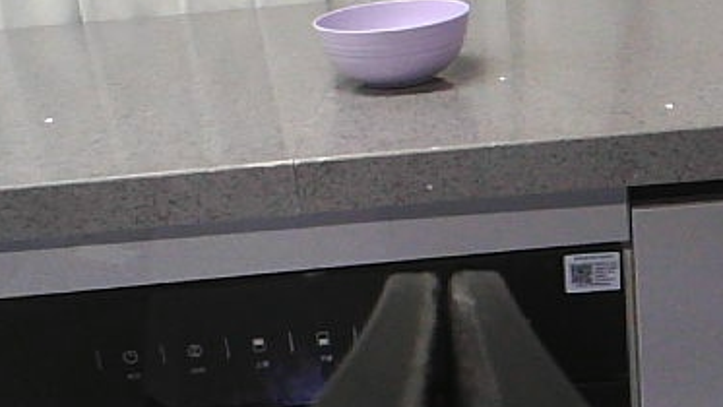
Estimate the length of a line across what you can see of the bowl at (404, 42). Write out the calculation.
True size ≈ 11.3 cm
Opposite edges: (322, 42), (462, 42)
Size in pixels = 462 - 322 = 140 px
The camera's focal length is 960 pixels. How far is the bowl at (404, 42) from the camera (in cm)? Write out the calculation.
Depth = focal length × true size / size in pixels = 960 × 11.3 / 140 = 77.5 cm
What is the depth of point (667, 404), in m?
0.712
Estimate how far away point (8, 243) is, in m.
0.676
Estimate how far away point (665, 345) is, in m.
0.698
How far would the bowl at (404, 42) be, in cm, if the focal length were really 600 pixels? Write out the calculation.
Depth = focal length × true size / size in pixels = 600 × 11.3 / 140 = 48.4 cm
